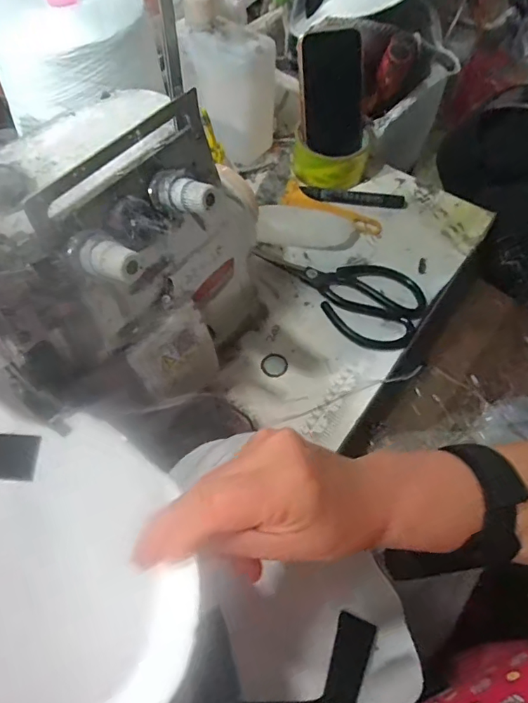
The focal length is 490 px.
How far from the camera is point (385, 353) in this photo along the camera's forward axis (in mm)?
476

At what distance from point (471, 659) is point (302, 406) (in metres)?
0.244

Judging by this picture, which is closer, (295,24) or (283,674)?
(283,674)

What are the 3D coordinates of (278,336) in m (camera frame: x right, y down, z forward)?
(0.014, -0.015, 0.483)

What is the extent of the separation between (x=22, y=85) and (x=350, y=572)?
554mm

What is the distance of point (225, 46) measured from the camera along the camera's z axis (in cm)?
49.7

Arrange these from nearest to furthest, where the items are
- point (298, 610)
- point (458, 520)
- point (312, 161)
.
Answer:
point (458, 520), point (298, 610), point (312, 161)

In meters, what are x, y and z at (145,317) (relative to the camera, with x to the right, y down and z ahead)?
(-0.088, -0.025, 0.361)

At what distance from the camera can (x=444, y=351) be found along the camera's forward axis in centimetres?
52.9

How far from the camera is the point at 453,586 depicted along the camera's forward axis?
16.04 inches

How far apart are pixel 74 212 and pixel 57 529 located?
0.583 feet

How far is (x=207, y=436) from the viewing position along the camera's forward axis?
43.6cm

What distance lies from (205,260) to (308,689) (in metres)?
0.318

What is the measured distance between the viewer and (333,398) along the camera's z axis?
0.455m

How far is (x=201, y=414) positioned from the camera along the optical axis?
1.435 feet

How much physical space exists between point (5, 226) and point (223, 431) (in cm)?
24.1

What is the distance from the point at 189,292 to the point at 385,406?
0.769 ft

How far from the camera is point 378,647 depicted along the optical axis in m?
0.360

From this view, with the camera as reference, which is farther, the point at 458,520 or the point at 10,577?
the point at 458,520

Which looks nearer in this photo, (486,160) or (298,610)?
(298,610)

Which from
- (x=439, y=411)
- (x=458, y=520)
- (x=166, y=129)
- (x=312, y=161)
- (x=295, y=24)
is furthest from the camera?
(x=295, y=24)

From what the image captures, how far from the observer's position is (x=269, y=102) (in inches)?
21.95

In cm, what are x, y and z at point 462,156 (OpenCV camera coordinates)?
(25.8, -25.3, 63.4)
